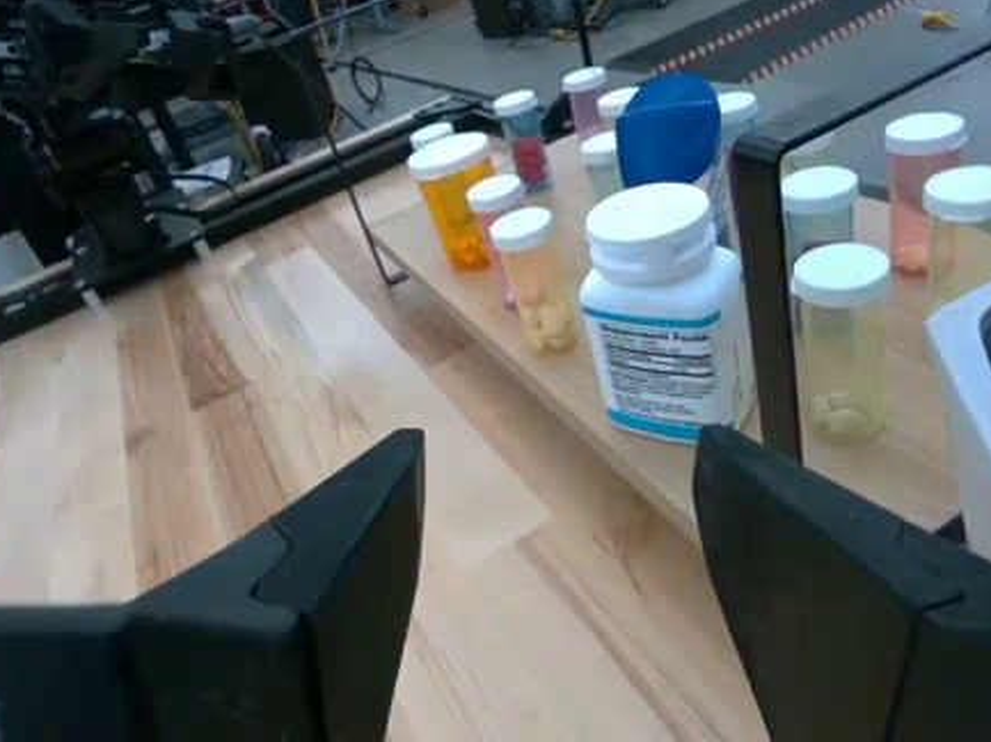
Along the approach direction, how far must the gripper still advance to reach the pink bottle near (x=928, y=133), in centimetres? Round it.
19
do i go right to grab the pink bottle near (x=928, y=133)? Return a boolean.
True
